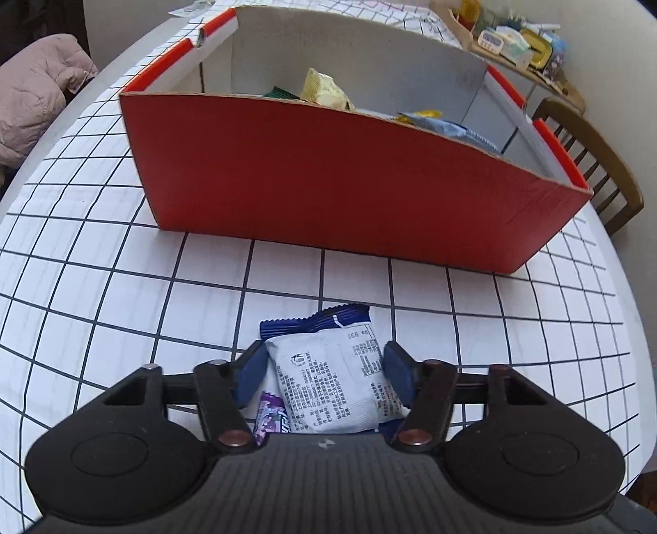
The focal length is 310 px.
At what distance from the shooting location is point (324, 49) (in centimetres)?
25.1

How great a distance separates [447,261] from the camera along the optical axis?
0.699 feet

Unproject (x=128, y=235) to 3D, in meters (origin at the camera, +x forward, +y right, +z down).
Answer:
(0.184, -0.140, -0.027)

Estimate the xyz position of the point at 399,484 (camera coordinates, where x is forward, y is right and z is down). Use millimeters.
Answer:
(46, 14, 39)

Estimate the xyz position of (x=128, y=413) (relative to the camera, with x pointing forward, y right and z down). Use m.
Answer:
(0.060, -0.050, 0.036)

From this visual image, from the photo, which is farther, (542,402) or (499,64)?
(499,64)

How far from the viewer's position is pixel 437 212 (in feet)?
0.535

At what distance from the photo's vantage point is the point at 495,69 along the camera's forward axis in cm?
23.2

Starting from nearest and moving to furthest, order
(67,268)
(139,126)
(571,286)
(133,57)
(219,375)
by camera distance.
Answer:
1. (219,375)
2. (139,126)
3. (67,268)
4. (571,286)
5. (133,57)

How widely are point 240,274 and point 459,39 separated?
902mm

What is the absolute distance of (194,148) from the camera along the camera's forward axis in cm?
12.9

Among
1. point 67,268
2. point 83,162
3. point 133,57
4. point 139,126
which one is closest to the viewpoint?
point 139,126

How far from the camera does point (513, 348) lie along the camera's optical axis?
19.3 centimetres

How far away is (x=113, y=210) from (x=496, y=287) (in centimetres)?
30.6

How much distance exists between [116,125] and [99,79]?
0.187 metres

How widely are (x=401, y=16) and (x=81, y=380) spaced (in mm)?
970

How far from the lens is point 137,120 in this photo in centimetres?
11.2

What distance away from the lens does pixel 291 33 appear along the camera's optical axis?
23.5 centimetres

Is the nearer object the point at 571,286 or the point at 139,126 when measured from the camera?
the point at 139,126

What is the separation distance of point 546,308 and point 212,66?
0.355m

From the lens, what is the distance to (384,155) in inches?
5.11

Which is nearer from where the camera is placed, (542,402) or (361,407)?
(542,402)

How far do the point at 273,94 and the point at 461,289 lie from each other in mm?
264
